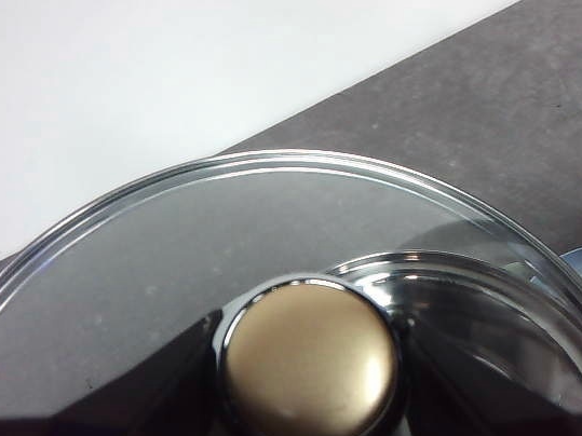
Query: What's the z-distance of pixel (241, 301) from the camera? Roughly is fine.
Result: 4 in.
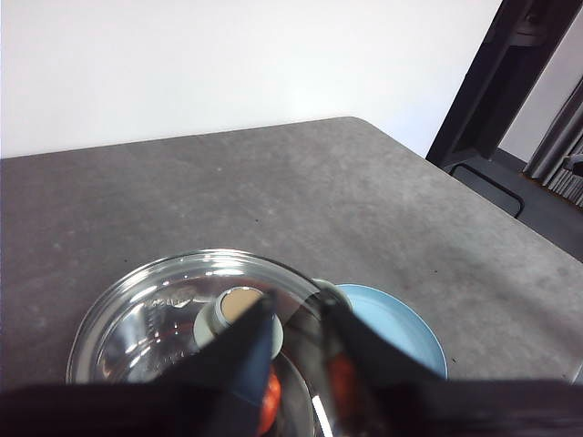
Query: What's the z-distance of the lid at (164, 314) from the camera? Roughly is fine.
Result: 16 in.
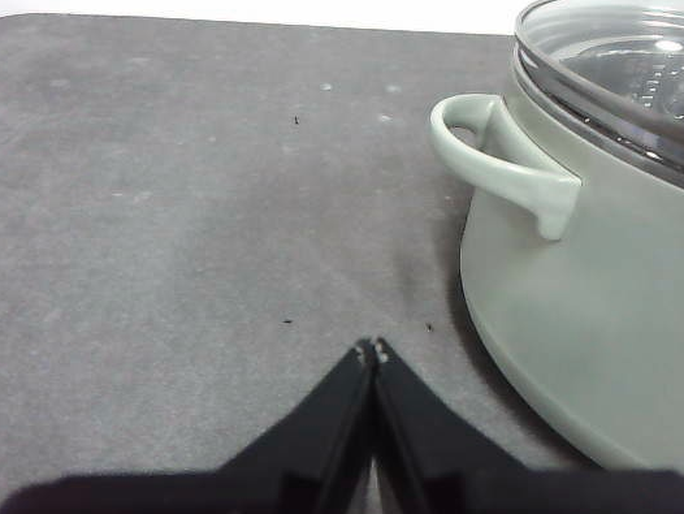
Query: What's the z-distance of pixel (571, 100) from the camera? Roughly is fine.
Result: 8 in.
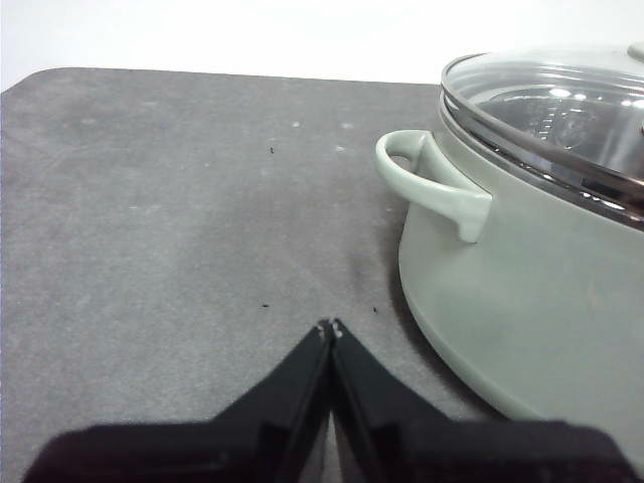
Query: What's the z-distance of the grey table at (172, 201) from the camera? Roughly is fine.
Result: 16 in.
